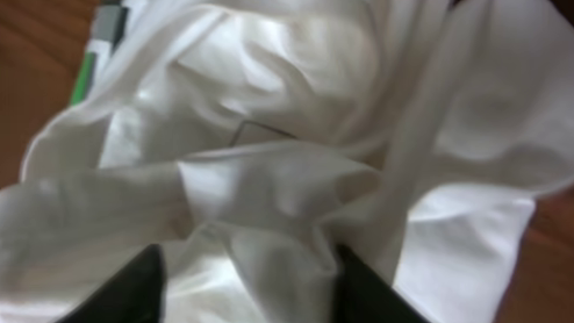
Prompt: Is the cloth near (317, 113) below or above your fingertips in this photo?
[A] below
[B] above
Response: [B] above

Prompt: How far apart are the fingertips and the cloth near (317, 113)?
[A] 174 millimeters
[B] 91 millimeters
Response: [B] 91 millimeters

